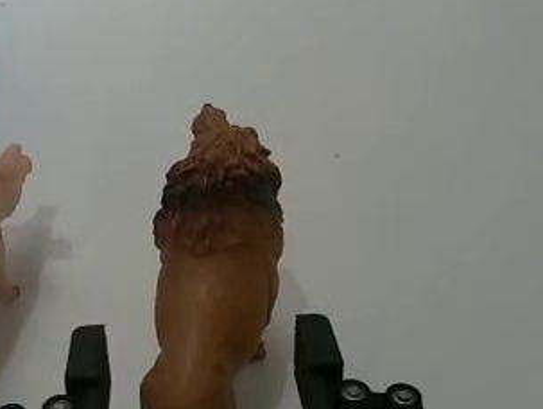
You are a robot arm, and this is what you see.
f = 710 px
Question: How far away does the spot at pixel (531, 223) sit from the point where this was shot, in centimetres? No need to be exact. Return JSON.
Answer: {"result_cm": 25}

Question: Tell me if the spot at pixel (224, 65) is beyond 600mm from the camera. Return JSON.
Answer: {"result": false}

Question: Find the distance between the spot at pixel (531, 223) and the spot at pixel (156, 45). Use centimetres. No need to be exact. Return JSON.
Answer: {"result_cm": 17}

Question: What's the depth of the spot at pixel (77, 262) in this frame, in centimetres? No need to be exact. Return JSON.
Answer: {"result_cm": 23}

